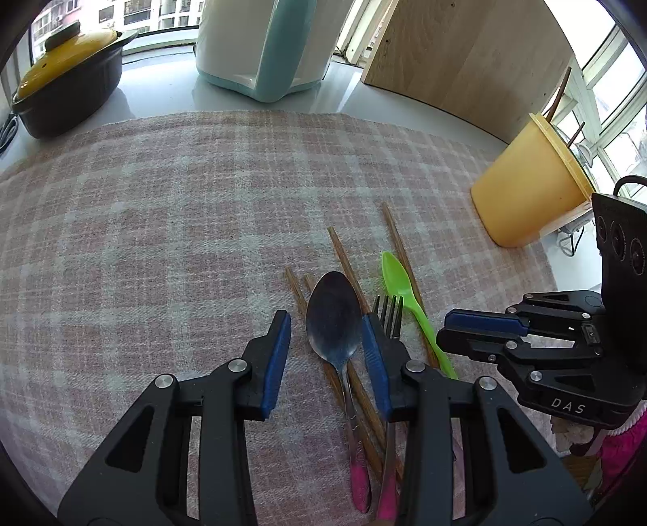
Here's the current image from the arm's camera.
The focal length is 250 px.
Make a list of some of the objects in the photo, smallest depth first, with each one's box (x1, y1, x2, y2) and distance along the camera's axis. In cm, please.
- wooden chopstick: [285, 266, 383, 480], 11.4 cm
- metal spoon: [306, 271, 371, 513], 13.2 cm
- wooden chopstick: [304, 274, 386, 450], 13.3 cm
- green plastic spoon: [381, 252, 458, 379], 16.6 cm
- wooden chopstick: [328, 226, 371, 314], 17.2 cm
- wooden chopstick: [381, 201, 440, 369], 18.8 cm

